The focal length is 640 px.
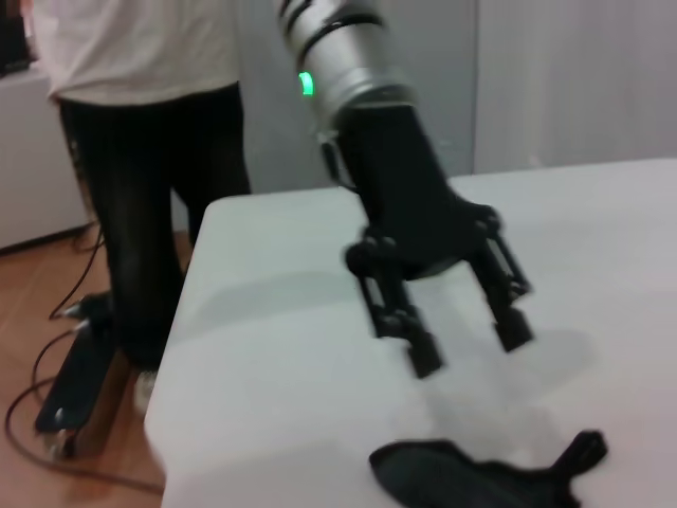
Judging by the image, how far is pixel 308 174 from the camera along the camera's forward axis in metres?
1.951

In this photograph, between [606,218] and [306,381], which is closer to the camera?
[306,381]

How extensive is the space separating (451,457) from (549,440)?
0.064 metres

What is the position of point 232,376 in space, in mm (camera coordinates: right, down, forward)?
(-83, 88, 471)

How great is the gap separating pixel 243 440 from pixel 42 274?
1.847 m

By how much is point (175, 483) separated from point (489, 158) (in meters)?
1.647

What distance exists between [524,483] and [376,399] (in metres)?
0.112

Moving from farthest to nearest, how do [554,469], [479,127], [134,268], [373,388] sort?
[479,127]
[134,268]
[373,388]
[554,469]

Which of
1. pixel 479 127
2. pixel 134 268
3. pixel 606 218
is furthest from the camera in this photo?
pixel 479 127

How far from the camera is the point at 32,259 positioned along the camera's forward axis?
2122 millimetres

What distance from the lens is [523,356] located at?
47.5cm

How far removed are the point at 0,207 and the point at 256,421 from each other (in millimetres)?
1962

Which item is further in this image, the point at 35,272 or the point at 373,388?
the point at 35,272

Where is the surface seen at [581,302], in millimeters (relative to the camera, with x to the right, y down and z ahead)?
(195, 38, 533)

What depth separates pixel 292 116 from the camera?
6.057 ft

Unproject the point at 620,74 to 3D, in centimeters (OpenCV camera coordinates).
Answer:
(51.7, -34.2, 121.8)

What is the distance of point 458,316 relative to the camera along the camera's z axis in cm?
52.2

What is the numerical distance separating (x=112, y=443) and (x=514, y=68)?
129.1 cm

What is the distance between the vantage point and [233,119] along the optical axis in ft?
4.333

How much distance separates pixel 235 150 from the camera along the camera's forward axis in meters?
1.356

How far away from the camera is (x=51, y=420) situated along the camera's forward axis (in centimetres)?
132.6

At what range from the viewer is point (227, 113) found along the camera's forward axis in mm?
1298

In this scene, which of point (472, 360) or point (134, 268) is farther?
point (134, 268)
